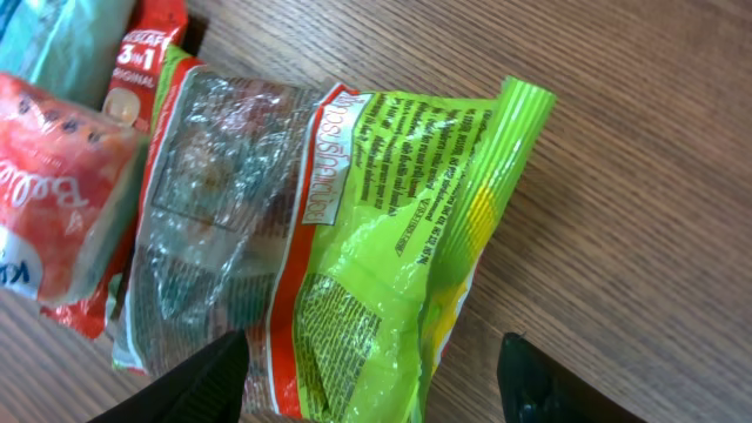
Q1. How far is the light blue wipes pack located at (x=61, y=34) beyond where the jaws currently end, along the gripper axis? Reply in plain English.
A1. Along the gripper's pointing direction, the light blue wipes pack located at (x=61, y=34) lies ahead of the fingertips by 10.3 centimeters.

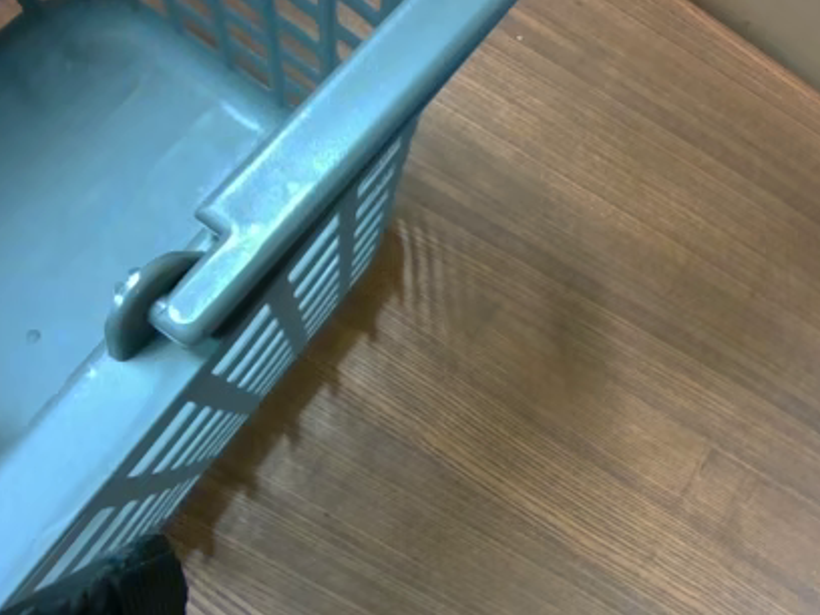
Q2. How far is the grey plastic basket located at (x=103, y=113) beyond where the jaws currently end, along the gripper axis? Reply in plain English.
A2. Along the gripper's pointing direction, the grey plastic basket located at (x=103, y=113) lies ahead of the fingertips by 31.0 centimeters.

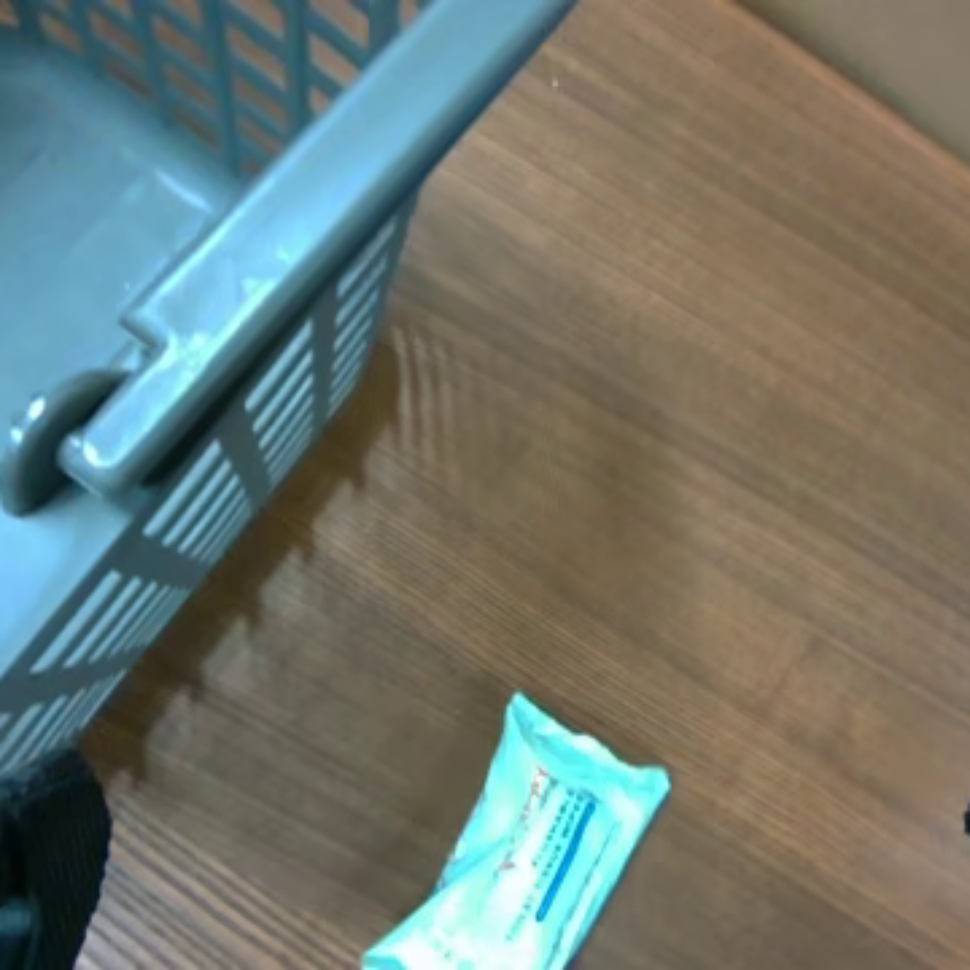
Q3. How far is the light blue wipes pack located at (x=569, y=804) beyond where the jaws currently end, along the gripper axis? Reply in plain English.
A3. Along the gripper's pointing direction, the light blue wipes pack located at (x=569, y=804) lies ahead of the fingertips by 19.6 centimeters.

